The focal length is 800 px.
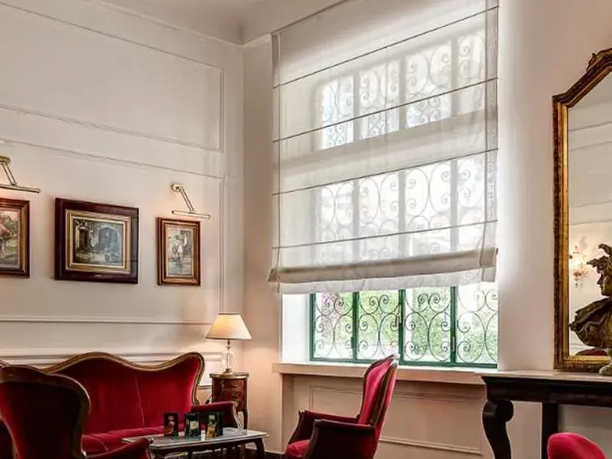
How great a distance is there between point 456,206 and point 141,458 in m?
2.94

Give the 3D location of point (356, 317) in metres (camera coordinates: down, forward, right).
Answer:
(0.74, 6.68, 0.42)

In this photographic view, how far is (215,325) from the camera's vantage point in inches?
265

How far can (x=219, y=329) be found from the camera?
6699 millimetres

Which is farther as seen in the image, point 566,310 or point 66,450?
point 566,310

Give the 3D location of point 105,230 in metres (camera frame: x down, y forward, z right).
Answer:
(0.02, 6.57, -1.65)

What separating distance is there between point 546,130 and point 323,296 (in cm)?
244

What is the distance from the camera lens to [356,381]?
21.0ft

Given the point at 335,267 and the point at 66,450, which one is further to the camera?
the point at 335,267

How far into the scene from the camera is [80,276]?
636 centimetres

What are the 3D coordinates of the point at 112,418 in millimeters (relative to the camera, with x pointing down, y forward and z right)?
(1419, 5837, -1453)

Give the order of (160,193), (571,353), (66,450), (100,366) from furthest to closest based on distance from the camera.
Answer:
(160,193), (100,366), (571,353), (66,450)

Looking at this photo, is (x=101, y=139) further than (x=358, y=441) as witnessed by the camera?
Yes

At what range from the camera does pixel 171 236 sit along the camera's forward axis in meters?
6.99

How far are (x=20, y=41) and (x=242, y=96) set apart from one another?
217 cm

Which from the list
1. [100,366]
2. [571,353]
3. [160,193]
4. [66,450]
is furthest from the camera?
[160,193]

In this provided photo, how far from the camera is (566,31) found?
17.5 feet

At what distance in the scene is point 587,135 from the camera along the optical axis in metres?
5.11

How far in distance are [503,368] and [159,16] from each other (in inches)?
165

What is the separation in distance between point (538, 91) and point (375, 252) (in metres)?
1.71

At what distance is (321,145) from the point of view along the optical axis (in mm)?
6870

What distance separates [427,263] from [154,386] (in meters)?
2.28

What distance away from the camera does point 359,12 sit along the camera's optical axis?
6643mm
